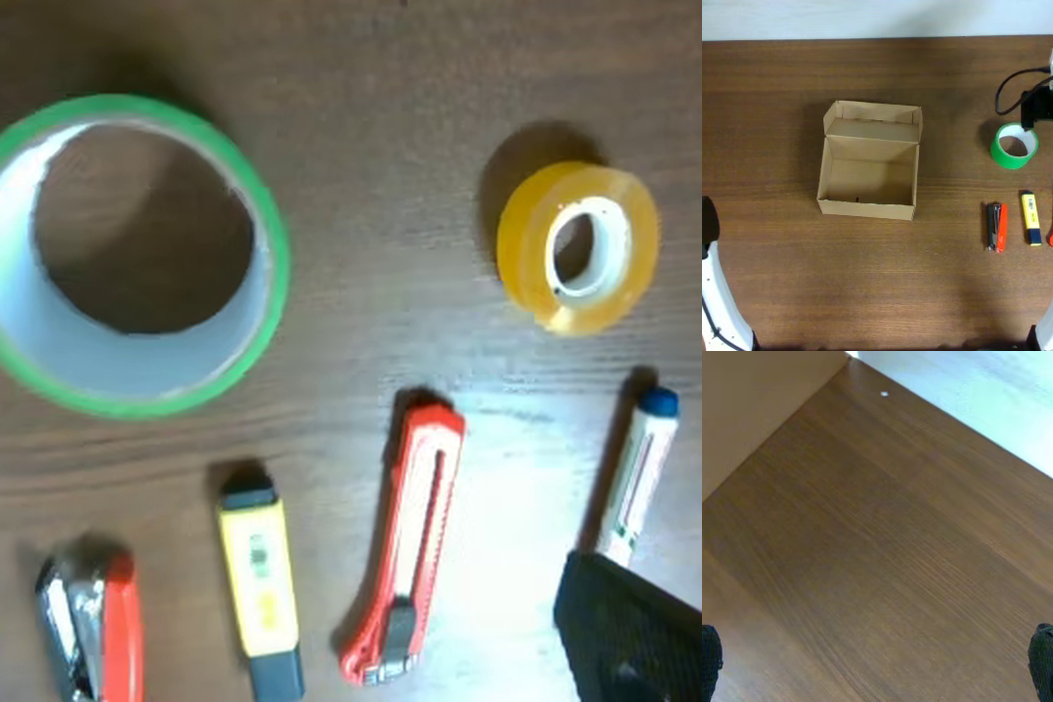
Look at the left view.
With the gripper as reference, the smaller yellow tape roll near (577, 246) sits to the right.
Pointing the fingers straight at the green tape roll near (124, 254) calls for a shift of 0.055 m left and 0.010 m up.
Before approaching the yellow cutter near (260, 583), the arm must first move 0.009 m left and 0.126 m down.
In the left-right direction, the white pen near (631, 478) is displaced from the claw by 0.146 m right.
